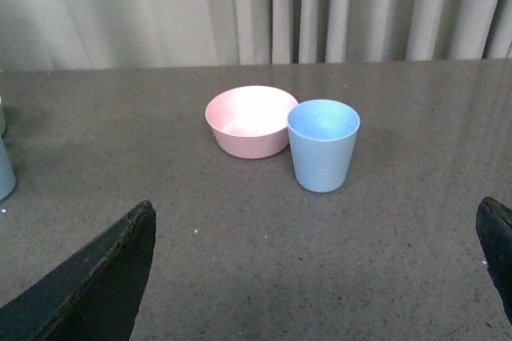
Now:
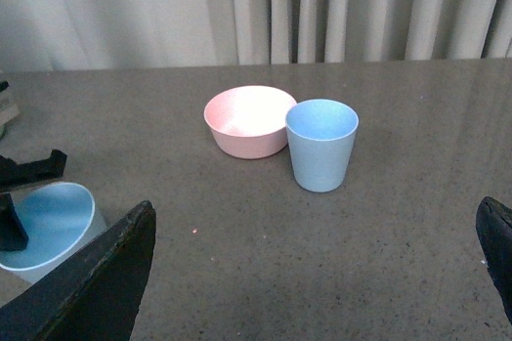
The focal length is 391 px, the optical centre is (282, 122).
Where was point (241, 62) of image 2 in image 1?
[242, 61]
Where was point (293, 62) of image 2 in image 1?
[294, 62]
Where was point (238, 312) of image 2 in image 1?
[240, 312]
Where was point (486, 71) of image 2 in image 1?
[486, 72]
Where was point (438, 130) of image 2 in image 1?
[439, 131]
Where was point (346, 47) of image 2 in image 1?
[347, 47]
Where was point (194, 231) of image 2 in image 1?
[196, 231]
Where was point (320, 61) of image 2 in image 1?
[322, 61]
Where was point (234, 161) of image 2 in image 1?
[236, 161]
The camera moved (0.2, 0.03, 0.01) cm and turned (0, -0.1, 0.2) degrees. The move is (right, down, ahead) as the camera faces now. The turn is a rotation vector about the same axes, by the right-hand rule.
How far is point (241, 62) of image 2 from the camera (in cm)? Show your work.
In image 1: (242, 61)
Lens distortion: small
With the camera's turn undone = (242, 61) rotated by (0, 0.1, -0.2) degrees = (242, 61)
Parallax in x = 242 - 241 = 1 px, too small to triangulate
Depth by eye ≈ 72.9 cm
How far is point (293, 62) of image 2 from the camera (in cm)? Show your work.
In image 1: (294, 62)
Lens distortion: small
With the camera's turn undone = (294, 62) rotated by (0, 0.1, -0.2) degrees = (294, 62)
Parallax in x = 294 - 293 = 1 px, too small to triangulate
Depth by eye ≈ 73.9 cm
